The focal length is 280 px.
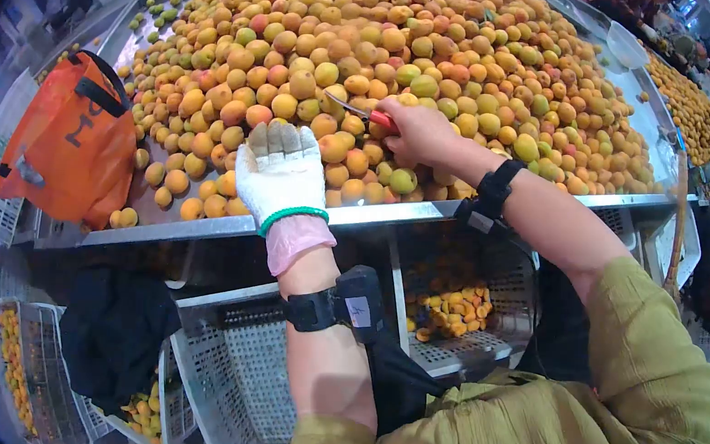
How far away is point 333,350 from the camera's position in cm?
24.9

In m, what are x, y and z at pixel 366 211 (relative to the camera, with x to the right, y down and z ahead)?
(0.017, -0.015, 0.404)

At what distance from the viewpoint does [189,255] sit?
55.6 cm

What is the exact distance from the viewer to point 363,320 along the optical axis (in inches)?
9.34

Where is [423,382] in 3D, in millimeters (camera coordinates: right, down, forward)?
(98, 236, 356)

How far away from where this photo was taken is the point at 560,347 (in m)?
0.36

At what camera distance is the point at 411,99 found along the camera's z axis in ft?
1.28

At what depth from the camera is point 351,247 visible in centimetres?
56.3

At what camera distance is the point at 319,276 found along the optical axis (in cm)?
25.6

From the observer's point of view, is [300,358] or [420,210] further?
[420,210]

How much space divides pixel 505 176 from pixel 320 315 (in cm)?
24.5

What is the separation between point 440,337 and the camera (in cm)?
74.7

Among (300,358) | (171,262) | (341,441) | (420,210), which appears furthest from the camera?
(171,262)

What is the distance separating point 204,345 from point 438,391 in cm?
60.1

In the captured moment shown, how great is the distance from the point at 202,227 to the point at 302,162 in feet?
0.65

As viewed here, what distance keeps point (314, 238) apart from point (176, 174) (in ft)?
1.09

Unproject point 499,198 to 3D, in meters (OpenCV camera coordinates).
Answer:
(0.161, -0.027, 0.284)

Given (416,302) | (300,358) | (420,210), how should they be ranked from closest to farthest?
(300,358), (420,210), (416,302)

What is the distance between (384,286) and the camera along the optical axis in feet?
1.81

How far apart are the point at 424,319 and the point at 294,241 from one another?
64.2 centimetres

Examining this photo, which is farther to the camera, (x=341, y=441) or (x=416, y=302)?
(x=416, y=302)

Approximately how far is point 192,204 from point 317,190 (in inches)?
10.34

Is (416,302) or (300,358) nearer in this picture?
(300,358)
